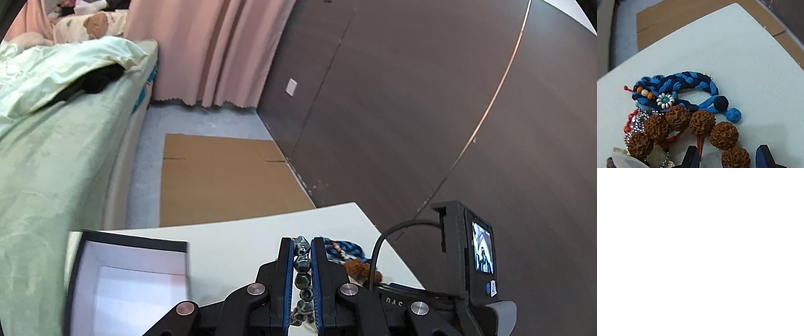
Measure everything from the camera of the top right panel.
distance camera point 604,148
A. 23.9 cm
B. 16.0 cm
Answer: B
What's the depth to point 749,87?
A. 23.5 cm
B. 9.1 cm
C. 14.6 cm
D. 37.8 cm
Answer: C
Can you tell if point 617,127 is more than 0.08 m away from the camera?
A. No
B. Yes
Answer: B
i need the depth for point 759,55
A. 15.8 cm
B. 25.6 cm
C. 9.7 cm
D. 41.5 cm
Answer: A
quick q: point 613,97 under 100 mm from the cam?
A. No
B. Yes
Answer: A
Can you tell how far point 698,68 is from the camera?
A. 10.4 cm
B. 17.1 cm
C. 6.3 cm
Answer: B
